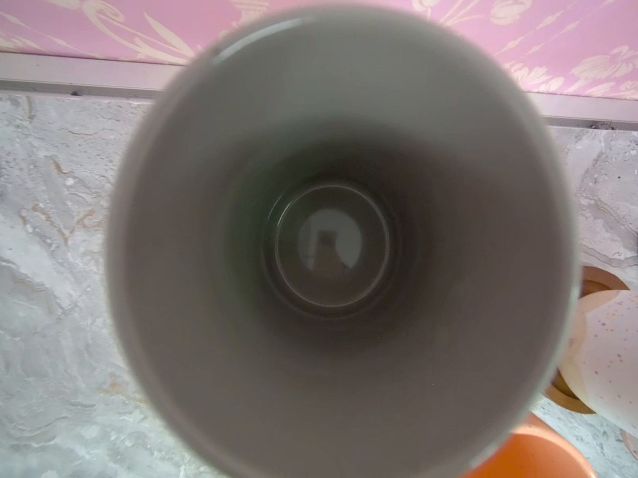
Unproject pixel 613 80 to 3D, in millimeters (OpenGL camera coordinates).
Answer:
(259, 130, -213)

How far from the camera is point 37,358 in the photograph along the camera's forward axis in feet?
0.688

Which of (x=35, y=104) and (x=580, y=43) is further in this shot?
(x=35, y=104)

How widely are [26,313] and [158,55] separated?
206 mm

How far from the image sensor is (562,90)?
0.230 metres

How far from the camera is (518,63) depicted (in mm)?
203

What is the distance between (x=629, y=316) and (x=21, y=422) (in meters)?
0.412

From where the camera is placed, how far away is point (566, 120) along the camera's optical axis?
226 mm

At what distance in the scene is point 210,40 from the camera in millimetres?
206

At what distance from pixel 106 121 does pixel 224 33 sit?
4.33 inches

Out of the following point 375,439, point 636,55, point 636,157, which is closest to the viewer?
point 375,439

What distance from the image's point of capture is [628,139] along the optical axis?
21.8 cm

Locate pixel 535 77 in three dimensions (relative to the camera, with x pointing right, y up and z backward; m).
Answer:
(0.188, 0.131, -0.216)

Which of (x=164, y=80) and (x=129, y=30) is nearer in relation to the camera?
(x=129, y=30)

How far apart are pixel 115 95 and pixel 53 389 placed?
0.209m

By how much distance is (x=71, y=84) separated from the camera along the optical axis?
0.227 metres

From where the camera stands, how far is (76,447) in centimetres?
20.7
